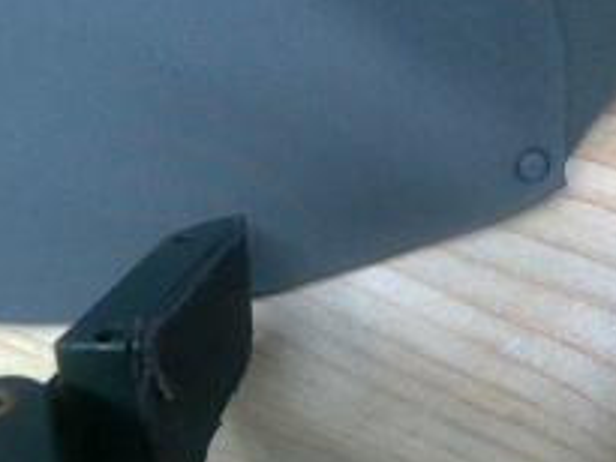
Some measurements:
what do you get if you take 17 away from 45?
45 minus 17 is 28.
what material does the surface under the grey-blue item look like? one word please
wood
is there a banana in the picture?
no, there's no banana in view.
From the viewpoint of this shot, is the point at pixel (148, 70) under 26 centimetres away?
Yep.
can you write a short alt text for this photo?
a dark gripper finger reaches toward a smooth grey-blue item with a curved edge, lying on a light surface.
